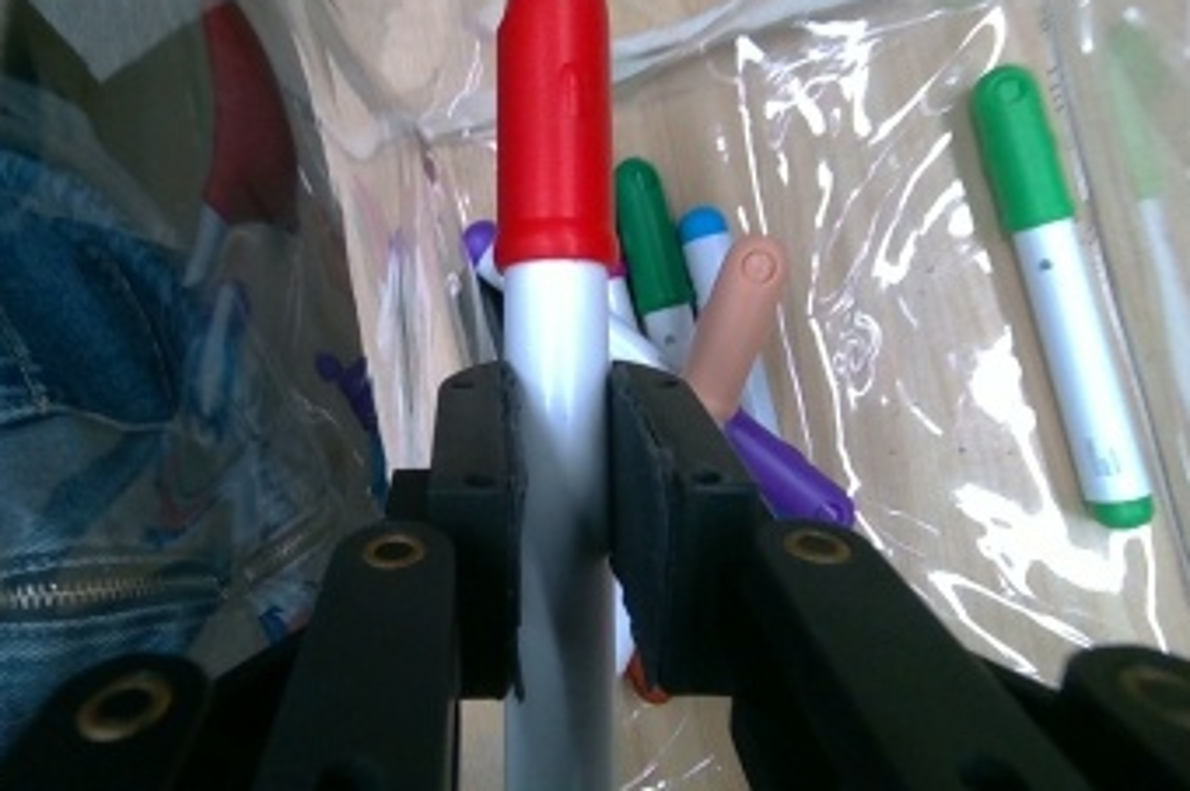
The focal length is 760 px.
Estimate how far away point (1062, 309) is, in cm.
21.2
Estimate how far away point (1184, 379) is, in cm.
22.0
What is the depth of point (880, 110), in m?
0.230
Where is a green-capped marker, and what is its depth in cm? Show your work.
Location: (1058, 281)
Edges: (996, 72), (1124, 527)
Span in pixels = √((1124 − 996)² + (527 − 72)²) = 473 px
True span ≈ 13.3 cm
Depth = focal length × true span ÷ span in pixels = 760 × 13.3 ÷ 473 = 21.4 cm
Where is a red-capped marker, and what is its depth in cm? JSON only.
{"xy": [554, 124], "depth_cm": 12.2}
